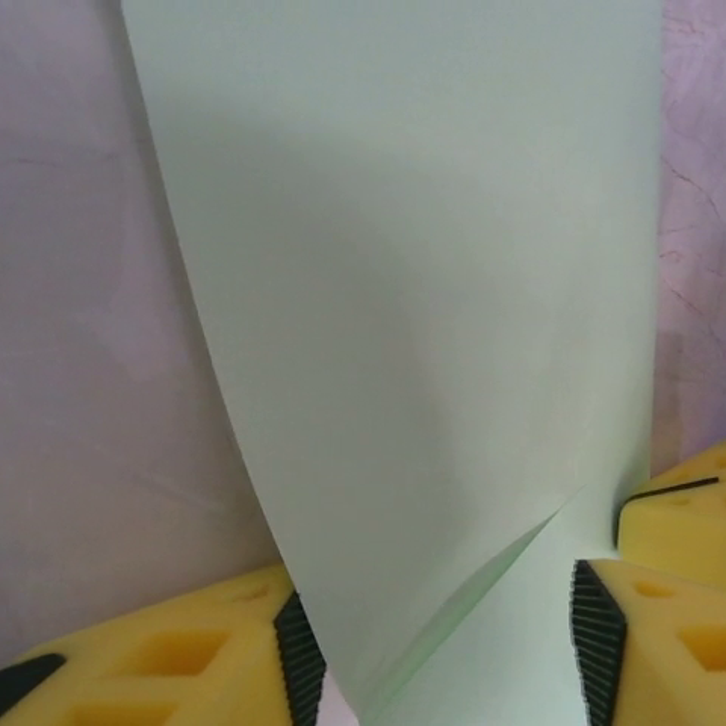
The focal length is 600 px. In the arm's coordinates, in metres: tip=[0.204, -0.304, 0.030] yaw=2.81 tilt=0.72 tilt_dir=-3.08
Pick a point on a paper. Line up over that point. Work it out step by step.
Paper: at (412, 185)
Spot straight below the gripper: (409, 561)
Offset right in the image ≈ 0.002 m
Offset up in the image ≈ 0.062 m
Image right, in the arm's axes = (cos(yaw), sin(yaw)) = (cos(2.81), sin(2.81)) = (-0.946, 0.326)
Image up, in the arm's axes = (-sin(yaw), cos(yaw)) = (-0.326, -0.946)
Move = offset right * image right + offset up * image up = 0.002 * (-0.946, 0.326) + 0.062 * (-0.326, -0.946) = (-0.022, -0.058) m
Target = tip + move = (0.204, -0.304) + (-0.022, -0.058) = (0.182, -0.362) m
Distance to move = sqrt((-0.022)^2 + (-0.058)^2) = 0.062 m
Lined up already (within 0.02 m)? 0.062 >= 0.02, so no
